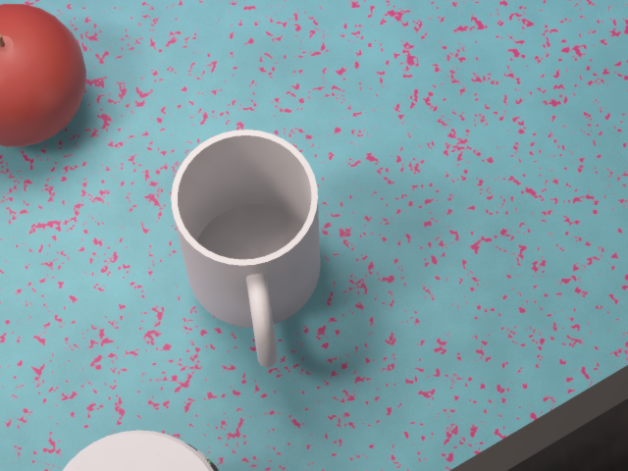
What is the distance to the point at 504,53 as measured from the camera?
1033 mm

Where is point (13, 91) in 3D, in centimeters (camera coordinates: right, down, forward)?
(-15.5, -7.4, 95.9)

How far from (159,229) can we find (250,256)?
0.053m

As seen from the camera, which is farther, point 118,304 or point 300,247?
point 118,304

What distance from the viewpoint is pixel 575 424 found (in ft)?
2.562

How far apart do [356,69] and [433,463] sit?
228 millimetres

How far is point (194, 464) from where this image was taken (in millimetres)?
850

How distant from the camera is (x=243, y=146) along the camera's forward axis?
0.927 metres

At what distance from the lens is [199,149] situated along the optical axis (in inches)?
35.89

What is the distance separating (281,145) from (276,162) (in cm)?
2.5

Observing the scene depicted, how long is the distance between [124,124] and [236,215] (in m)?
0.085

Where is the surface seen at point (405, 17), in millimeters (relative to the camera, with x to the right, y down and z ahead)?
(52, -123, 1043)

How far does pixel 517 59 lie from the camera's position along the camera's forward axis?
1.032m

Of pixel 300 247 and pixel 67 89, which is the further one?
pixel 67 89

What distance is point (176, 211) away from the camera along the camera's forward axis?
90.0cm

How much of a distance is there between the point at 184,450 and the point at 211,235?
17.2 centimetres

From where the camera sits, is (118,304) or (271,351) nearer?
(271,351)

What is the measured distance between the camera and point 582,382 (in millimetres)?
964

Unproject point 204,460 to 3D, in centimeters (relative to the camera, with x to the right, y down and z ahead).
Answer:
(-5.0, 10.3, 85.1)

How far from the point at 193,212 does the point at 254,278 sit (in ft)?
0.248

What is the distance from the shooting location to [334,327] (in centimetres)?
97.7
